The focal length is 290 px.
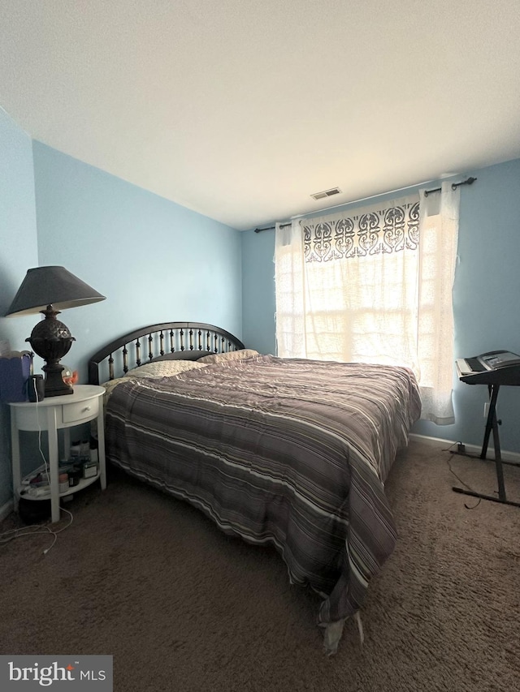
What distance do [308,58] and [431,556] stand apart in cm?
250

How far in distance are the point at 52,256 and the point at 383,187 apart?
2967 mm

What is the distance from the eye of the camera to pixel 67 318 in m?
2.18

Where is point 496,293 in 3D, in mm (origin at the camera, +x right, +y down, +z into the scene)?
(2066, -462, 2539)

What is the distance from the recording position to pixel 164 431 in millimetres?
1762

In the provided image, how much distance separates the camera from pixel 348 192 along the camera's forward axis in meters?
2.94

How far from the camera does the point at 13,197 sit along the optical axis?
1787mm

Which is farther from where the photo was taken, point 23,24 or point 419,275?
point 419,275

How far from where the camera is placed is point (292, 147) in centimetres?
213

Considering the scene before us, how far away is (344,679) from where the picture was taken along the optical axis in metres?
0.92

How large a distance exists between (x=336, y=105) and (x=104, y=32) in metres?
1.23

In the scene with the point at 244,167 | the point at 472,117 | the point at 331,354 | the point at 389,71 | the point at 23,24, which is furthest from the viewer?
the point at 331,354

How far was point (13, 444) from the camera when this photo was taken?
5.54 ft

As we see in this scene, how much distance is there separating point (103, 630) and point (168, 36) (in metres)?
2.45

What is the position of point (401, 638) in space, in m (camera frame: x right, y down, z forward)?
(0.51, 1.05, 1.03)

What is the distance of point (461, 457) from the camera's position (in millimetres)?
2494

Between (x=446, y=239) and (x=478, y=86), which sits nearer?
(x=478, y=86)

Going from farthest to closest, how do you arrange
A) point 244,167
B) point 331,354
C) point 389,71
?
point 331,354
point 244,167
point 389,71

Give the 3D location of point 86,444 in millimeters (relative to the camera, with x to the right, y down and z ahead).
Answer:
(-1255, 711, 2098)

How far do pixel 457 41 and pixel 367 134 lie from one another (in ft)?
2.21

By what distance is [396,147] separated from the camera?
217cm

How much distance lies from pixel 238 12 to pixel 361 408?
186 centimetres

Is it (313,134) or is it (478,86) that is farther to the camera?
(313,134)
